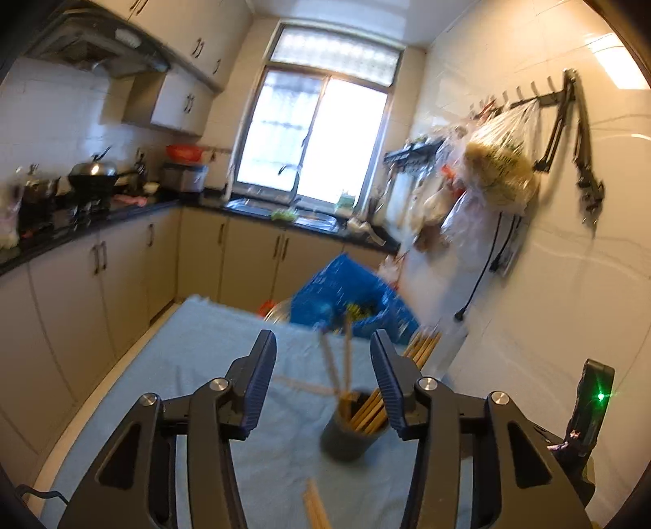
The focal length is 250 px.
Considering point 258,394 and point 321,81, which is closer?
point 258,394

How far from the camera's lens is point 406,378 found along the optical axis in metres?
0.08

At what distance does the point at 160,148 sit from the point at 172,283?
1.11 m

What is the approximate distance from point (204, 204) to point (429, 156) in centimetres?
137.8

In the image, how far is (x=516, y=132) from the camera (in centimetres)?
43.3

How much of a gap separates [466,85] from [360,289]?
1178mm

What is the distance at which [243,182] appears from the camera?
199.1 centimetres

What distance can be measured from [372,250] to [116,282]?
1.45 m

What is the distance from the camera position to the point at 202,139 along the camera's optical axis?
67.72 inches

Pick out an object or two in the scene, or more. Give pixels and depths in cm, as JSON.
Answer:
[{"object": "blue bag", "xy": [348, 298], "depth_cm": 90.0}, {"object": "dark round holder", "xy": [346, 438], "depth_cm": 27.7}, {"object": "counter", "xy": [195, 358], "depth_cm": 41.1}]

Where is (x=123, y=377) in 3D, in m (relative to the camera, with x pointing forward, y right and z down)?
(0.291, -0.338, 0.179)

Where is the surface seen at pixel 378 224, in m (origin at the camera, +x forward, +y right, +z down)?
(1.939, 0.428, -0.374)

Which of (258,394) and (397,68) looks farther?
(397,68)

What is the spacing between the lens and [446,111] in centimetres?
110.1

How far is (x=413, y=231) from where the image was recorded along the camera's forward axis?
1.09 meters

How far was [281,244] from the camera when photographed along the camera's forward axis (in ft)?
4.92

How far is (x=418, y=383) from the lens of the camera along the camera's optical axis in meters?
0.08

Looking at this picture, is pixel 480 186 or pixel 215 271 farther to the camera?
pixel 215 271
